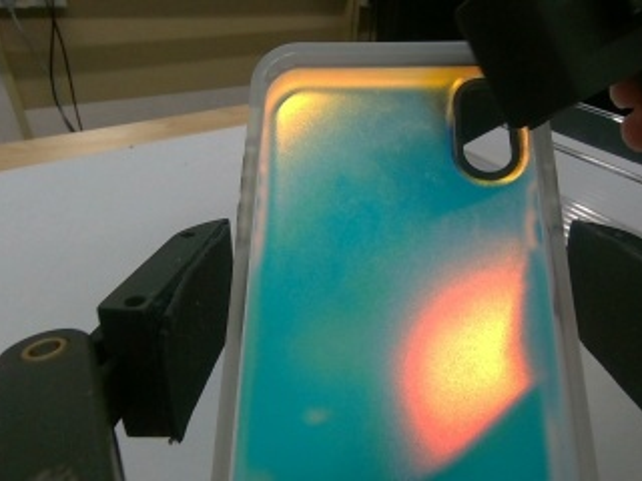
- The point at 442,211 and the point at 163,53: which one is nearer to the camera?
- Measured from the camera, the closer of the point at 442,211 and the point at 163,53 is the point at 442,211.
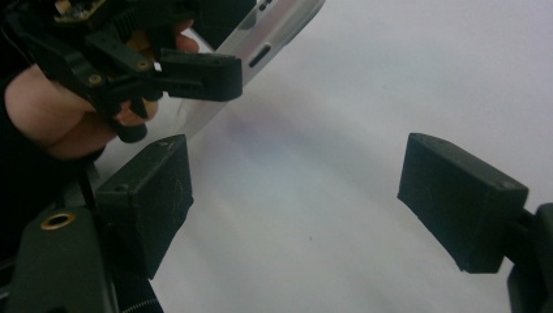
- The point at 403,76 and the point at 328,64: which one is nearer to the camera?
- Measured from the camera, the closer of the point at 403,76 and the point at 328,64 is the point at 403,76.
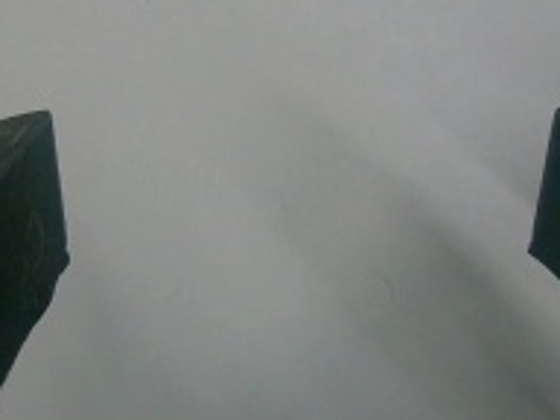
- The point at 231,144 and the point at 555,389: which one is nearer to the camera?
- Measured from the camera, the closer of the point at 231,144 and the point at 555,389 is the point at 555,389.
